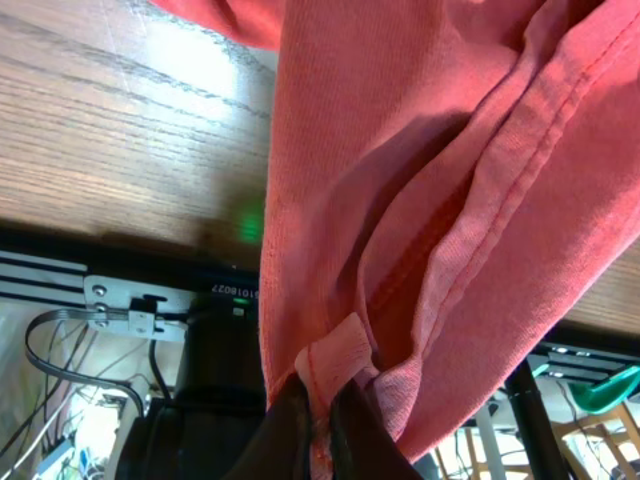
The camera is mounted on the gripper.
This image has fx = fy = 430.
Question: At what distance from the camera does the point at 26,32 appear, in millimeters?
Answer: Close to 192 mm.

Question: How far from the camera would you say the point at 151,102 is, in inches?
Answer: The depth is 8.6 in.

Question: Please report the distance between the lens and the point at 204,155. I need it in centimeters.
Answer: Around 24.2 cm.

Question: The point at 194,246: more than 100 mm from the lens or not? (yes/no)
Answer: yes

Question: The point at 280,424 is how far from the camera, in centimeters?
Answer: Depth: 6.8 cm.

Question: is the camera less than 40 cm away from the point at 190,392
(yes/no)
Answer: yes

